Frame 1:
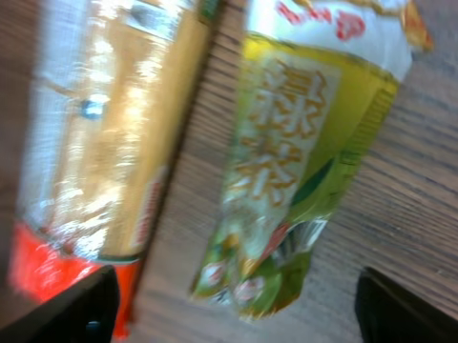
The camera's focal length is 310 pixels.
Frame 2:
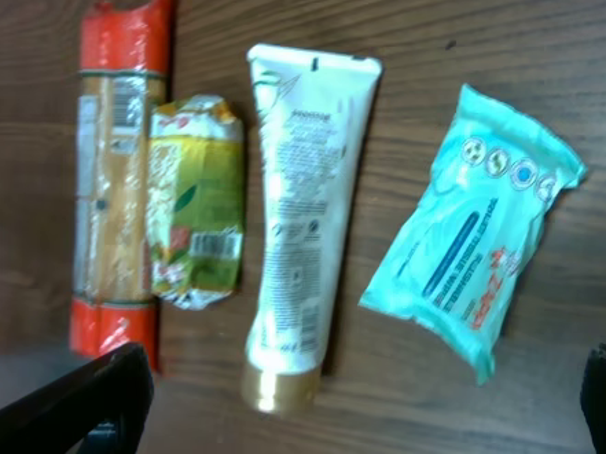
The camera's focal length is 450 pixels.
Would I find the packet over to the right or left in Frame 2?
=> Right
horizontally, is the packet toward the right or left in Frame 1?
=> Left
